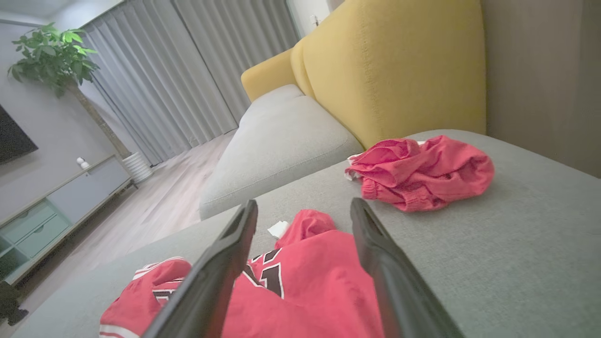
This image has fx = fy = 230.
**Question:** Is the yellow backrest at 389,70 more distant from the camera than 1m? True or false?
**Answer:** False.

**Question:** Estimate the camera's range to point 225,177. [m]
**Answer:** Around 0.77m.

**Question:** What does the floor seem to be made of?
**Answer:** It seems to be made of pale wood or a wood-look material.

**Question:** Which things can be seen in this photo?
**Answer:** There are red garments, a grey and yellow sofa, curtains, a leafy plant, a low cabinet and two dark gripper fingers.

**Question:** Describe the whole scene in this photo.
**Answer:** The view is of a living room seen at a tilt, with a sofa that has grey seats and a yellow back. Two red garments lie on the grey seat, one of them crumpled up and the other partly between the dark gripper fingers. Behind them are grey curtains, a leafy plant, a low cabinet and a pale floor.

